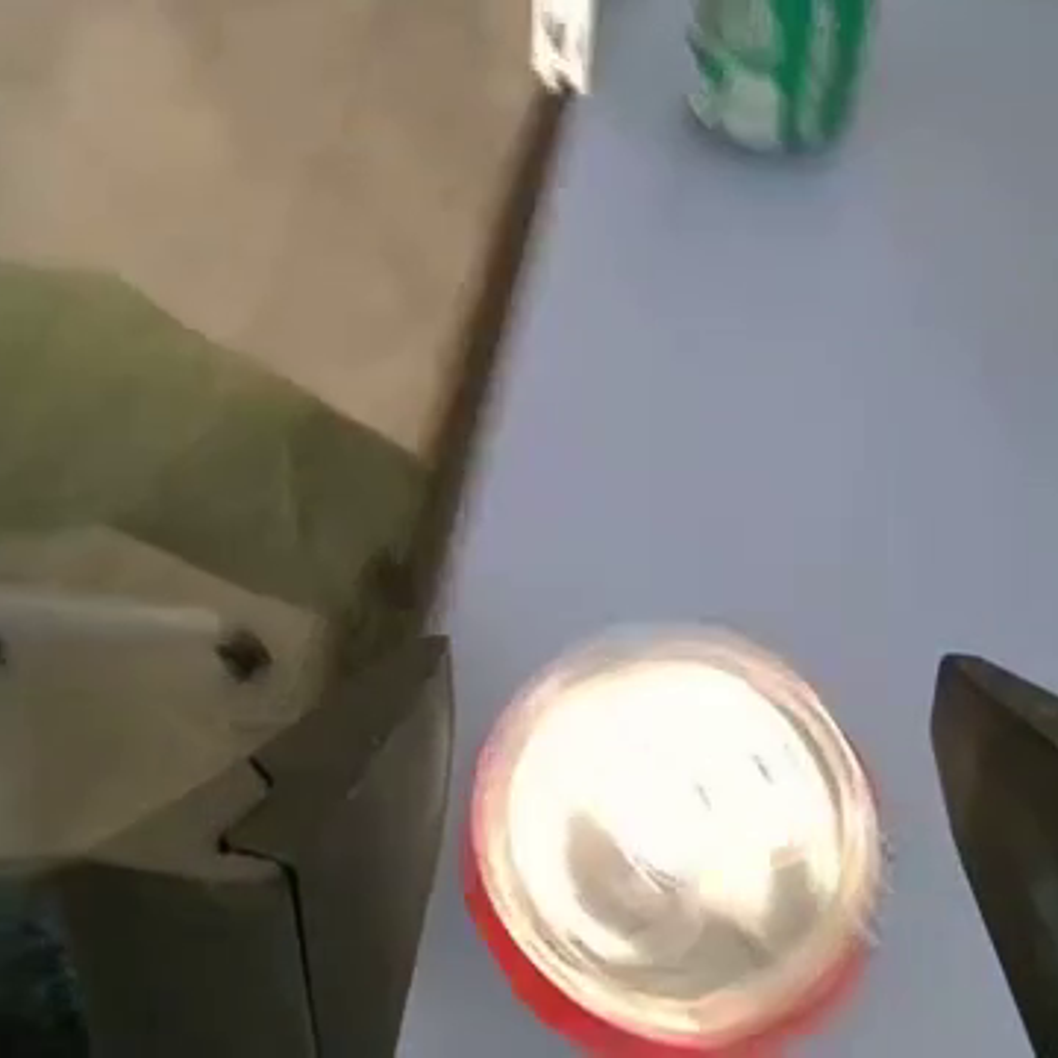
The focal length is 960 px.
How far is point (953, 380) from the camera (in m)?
0.321
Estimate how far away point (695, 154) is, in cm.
37.8
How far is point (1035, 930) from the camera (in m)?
0.084
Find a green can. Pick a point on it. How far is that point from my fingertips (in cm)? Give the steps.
Where the fingertips would meet: pixel (706, 695), depth ≈ 10.9 cm
Green can: pixel (777, 48), depth ≈ 32.3 cm
Forward = object depth - fingertip depth = 32.3 - 10.9 = 21.4 cm
Right of the fingertips ≈ 4.5 cm
Down from the fingertips ≈ -18.4 cm
Distance = sqrt(forward^2 + right^2 + down^2) = sqrt(21.4^2 + 4.5^2 + (-18.4)^2) = 28.6 cm
